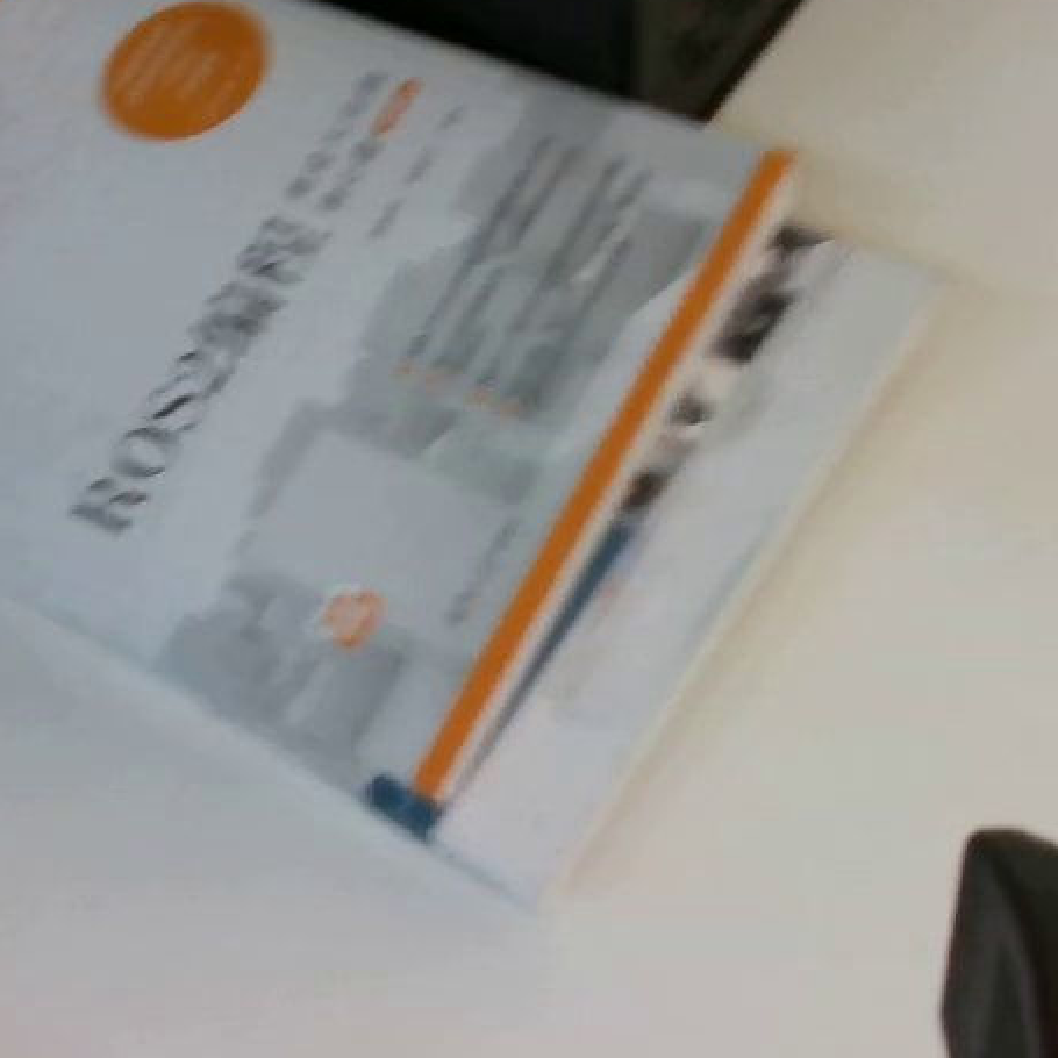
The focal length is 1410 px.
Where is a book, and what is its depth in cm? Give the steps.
Position in the image: (280, 336)
Edges: (113, 649), (394, 31)
Size in pixels = √((394 - 113)² + (649 - 31)²) = 679 px
Real size ≈ 19.7 cm
Depth = focal length · real size / size in pixels = 1410 · 19.7 / 679 = 40.9 cm
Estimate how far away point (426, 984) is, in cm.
35.1
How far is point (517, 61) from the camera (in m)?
0.41
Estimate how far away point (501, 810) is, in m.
0.34
